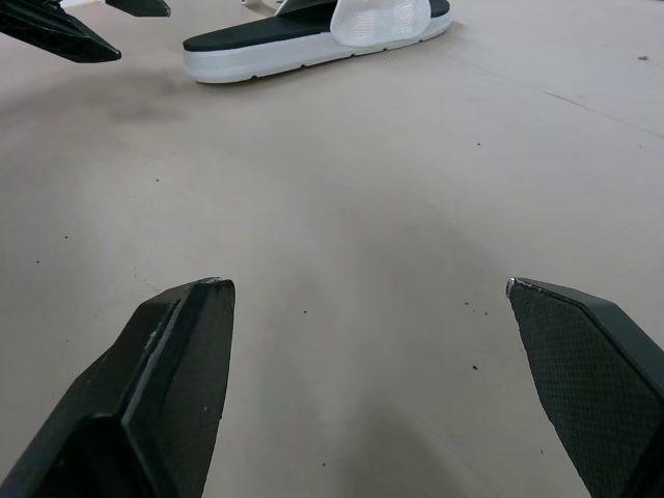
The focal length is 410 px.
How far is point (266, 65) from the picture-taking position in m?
0.321

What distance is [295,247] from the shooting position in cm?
18.9

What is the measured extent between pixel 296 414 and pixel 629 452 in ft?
0.292

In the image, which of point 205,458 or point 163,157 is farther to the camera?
point 163,157

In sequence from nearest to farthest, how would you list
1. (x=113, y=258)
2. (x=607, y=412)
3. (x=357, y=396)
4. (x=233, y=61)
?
(x=607, y=412)
(x=357, y=396)
(x=113, y=258)
(x=233, y=61)

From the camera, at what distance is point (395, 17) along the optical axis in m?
0.351

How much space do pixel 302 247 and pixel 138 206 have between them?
10.4 centimetres

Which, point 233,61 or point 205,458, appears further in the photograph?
point 233,61

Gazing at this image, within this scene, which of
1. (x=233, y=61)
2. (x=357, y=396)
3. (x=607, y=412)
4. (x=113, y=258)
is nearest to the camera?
(x=607, y=412)

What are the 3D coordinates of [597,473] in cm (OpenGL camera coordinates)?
(4.5, -3.7, -6.7)

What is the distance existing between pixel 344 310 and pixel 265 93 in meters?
0.239

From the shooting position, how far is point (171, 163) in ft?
0.846

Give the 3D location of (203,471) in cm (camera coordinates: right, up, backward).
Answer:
(-2.3, -3.9, -7.2)

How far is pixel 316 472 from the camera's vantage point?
114mm

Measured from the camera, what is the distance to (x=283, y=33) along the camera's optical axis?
31.6cm

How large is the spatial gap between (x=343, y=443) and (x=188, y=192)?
0.552 feet

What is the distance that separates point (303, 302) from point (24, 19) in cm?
25.8

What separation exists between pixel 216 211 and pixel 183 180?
0.140 ft

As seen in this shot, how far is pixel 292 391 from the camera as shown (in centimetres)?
13.2

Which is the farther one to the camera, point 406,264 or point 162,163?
point 162,163

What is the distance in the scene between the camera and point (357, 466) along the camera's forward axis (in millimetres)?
115

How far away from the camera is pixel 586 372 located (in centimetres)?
7.0

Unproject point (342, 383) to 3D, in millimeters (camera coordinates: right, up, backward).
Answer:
(4, -44, -134)
